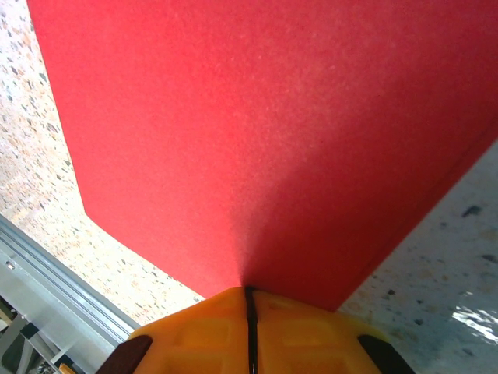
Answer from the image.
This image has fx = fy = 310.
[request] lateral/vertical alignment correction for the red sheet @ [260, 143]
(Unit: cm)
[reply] right by 0.1; up by 5.5
